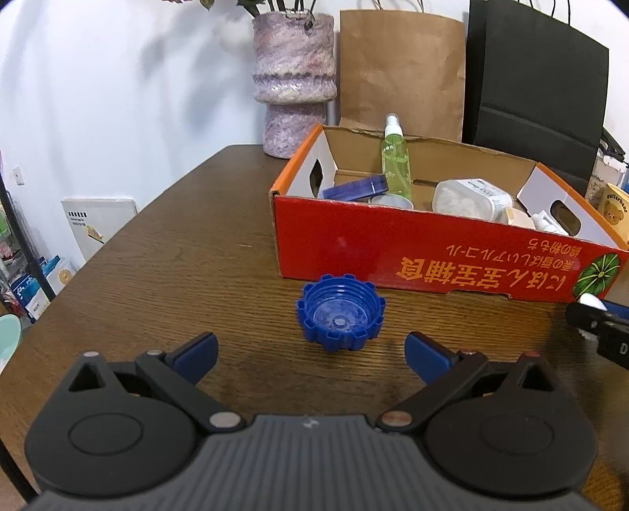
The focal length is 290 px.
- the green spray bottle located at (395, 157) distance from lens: 0.308 metres
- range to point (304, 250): 0.204 metres
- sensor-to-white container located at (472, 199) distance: 0.263 metres
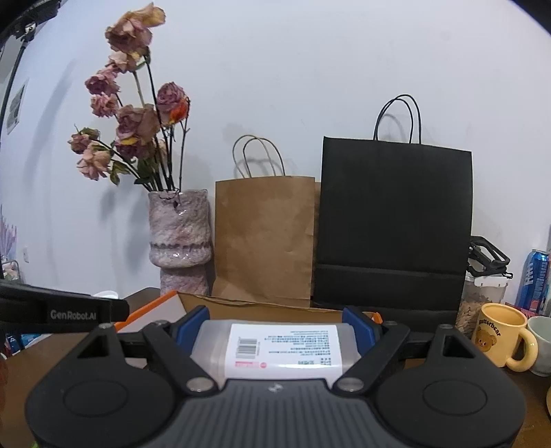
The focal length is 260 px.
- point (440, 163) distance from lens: 0.320 metres
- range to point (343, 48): 0.408 metres
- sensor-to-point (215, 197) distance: 0.548 metres
